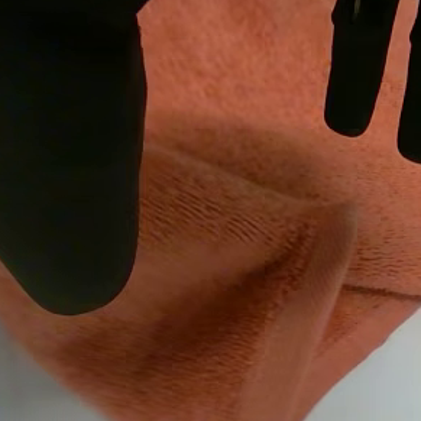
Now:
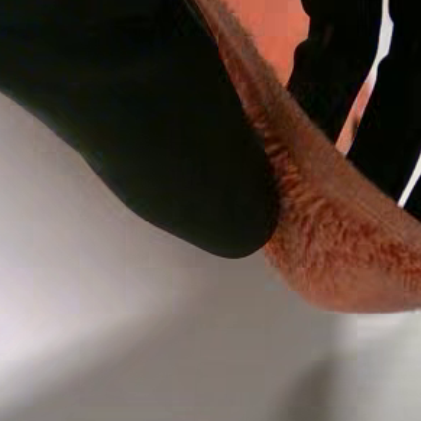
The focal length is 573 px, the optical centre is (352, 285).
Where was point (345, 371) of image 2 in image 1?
out of view
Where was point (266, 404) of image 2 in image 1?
out of view
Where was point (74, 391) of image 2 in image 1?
out of view
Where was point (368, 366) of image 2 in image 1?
out of view
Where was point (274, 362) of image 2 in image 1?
out of view
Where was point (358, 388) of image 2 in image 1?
out of view
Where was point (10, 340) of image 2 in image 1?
out of view
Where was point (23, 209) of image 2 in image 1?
out of view
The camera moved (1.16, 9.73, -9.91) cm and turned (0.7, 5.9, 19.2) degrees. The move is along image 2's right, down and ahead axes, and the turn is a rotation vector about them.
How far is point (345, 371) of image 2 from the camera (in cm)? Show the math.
In image 1: out of view, so can't triangulate
Estimated depth ≈ 29.8 cm
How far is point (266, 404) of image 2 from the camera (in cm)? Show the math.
In image 1: out of view, so can't triangulate
Estimated depth ≈ 25.7 cm
